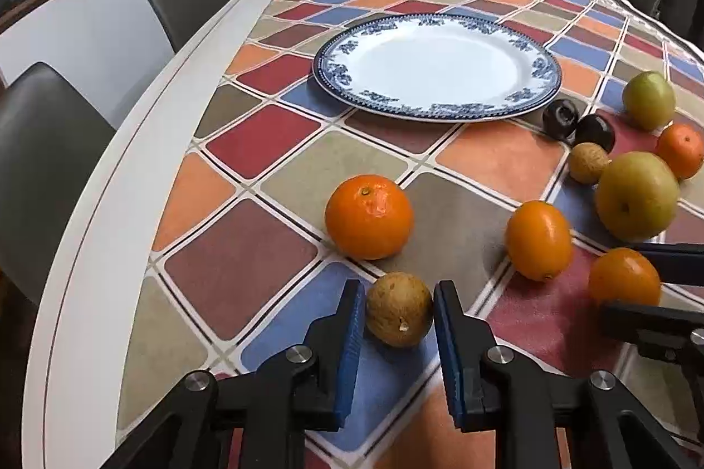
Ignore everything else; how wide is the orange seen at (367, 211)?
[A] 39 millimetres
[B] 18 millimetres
A
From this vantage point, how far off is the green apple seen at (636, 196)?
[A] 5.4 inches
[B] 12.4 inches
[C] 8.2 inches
A
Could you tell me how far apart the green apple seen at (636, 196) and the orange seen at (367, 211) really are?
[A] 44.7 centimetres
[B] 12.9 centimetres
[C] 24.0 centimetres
B
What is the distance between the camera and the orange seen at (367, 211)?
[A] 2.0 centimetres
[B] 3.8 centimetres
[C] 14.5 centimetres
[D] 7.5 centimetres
C
